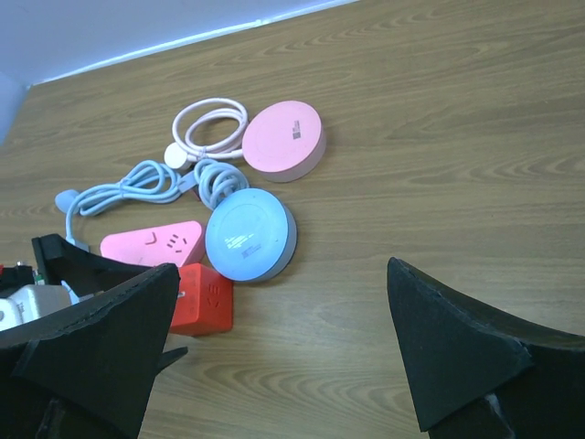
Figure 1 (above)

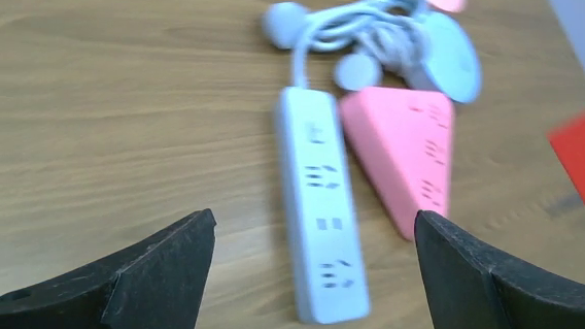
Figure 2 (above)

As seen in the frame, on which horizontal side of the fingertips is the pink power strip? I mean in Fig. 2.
right

